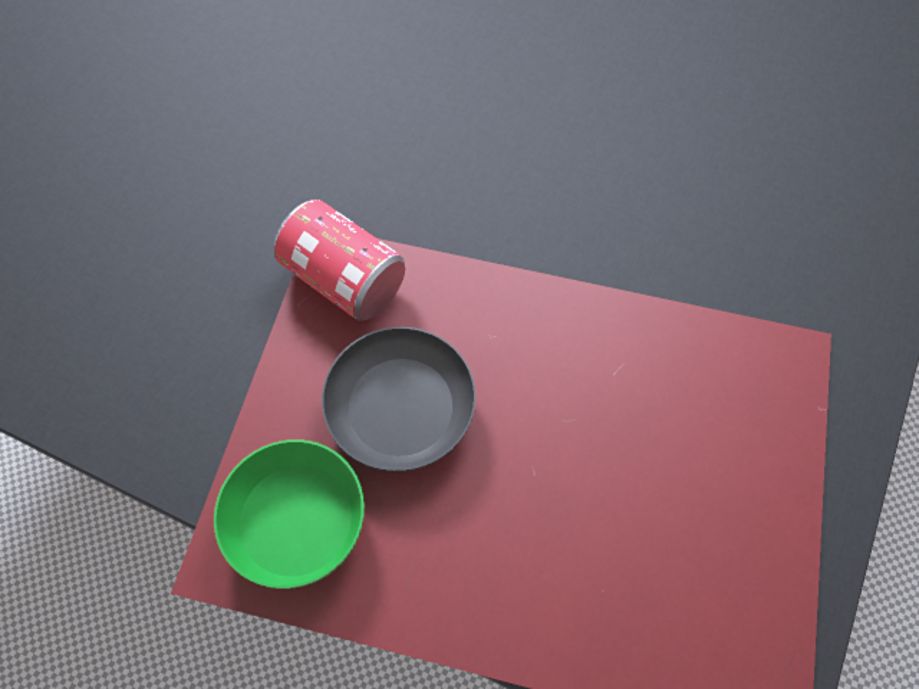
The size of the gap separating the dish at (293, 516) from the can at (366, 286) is 128 millimeters.
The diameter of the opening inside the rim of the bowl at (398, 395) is 134 millimeters.
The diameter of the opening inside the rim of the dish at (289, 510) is 121 millimeters.
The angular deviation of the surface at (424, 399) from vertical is 90 degrees.
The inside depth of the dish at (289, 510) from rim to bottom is 31 millimeters.
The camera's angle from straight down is 25 degrees.
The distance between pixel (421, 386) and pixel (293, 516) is 163 millimeters.
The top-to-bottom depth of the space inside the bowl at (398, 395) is 27 millimeters.
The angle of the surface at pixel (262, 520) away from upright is 90 degrees.
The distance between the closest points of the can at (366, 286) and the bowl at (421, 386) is 20 millimeters.
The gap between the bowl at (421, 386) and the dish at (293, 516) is 6 millimeters.
